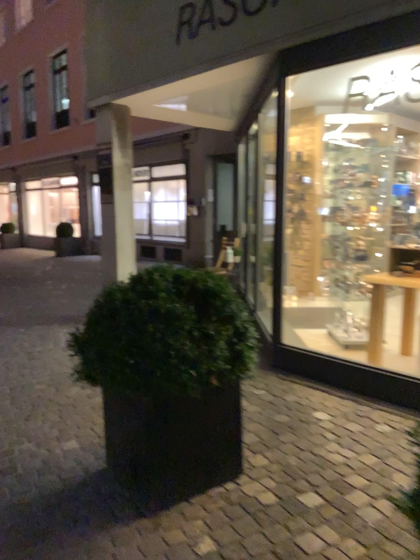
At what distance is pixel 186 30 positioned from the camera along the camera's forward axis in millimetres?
3955

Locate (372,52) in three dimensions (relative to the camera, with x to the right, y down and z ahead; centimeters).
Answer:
(102, -139, 296)

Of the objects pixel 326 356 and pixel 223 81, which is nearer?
pixel 326 356

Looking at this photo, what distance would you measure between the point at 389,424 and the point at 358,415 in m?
0.19

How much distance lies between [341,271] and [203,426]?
2.63 m

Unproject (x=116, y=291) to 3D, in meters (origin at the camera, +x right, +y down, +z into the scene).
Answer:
(-0.41, 0.07, 2.05)

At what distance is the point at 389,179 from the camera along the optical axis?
3982 mm

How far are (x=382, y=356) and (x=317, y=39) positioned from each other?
238cm

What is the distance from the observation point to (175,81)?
13.8ft

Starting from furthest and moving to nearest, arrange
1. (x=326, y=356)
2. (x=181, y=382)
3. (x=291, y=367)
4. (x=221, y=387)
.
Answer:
1. (x=291, y=367)
2. (x=326, y=356)
3. (x=221, y=387)
4. (x=181, y=382)

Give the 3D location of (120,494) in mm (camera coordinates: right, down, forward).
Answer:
(-398, 988, 2107)

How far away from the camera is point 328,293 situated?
4477 mm

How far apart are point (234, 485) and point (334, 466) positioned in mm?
522

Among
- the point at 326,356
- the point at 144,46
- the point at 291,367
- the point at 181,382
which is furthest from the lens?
the point at 144,46

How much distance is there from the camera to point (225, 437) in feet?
7.15

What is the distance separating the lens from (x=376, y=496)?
2070 millimetres

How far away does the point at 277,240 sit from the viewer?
357cm

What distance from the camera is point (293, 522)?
190 centimetres

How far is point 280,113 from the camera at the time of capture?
137 inches

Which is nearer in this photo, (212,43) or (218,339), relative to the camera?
(218,339)

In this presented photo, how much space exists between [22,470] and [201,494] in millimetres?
932

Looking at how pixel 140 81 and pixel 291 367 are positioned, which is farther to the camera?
pixel 140 81

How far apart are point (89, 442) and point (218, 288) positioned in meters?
1.22
